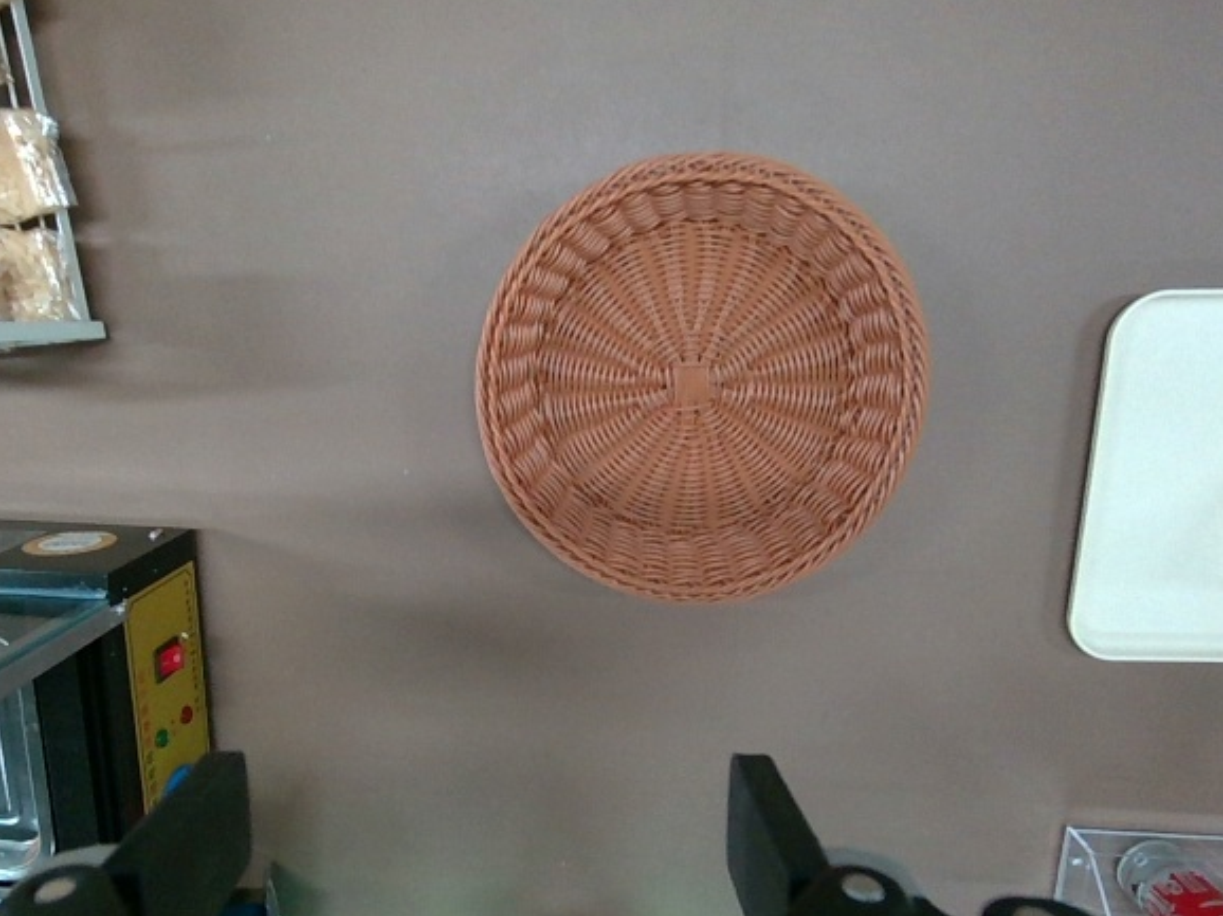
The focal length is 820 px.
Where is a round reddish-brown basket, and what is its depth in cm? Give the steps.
Position in the image: (703, 371)
Edge pixels: (477, 376), (925, 376)
Apparent span = 925 − 477 = 448 px
True span ≈ 28.8 cm
Distance = focal length × true span / apparent span = 820 × 28.8 / 448 = 52.7 cm
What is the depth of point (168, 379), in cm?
61.8
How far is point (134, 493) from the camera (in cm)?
64.1
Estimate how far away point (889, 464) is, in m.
0.54
